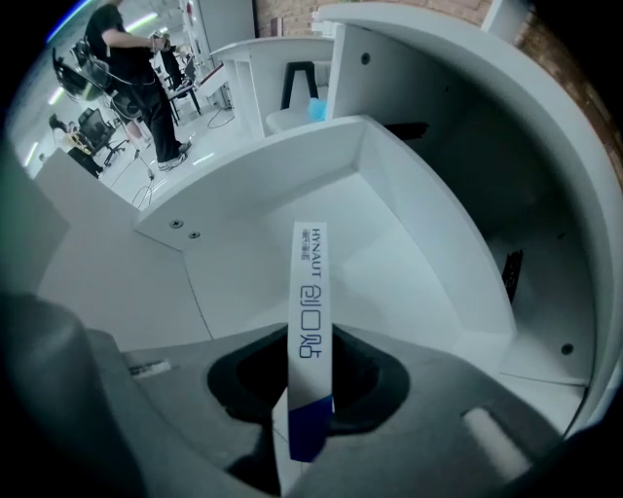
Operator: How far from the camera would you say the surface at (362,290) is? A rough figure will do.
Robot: Roughly 16 cm from the viewpoint.
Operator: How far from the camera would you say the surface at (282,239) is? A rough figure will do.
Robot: Roughly 17 cm from the viewpoint.
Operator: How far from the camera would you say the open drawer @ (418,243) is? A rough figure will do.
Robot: Roughly 17 cm from the viewpoint.
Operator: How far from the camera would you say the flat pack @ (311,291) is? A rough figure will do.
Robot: Roughly 9 cm from the viewpoint.
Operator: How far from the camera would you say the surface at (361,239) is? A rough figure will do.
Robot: Roughly 18 cm from the viewpoint.
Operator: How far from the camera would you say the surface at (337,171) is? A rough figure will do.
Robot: Roughly 21 cm from the viewpoint.
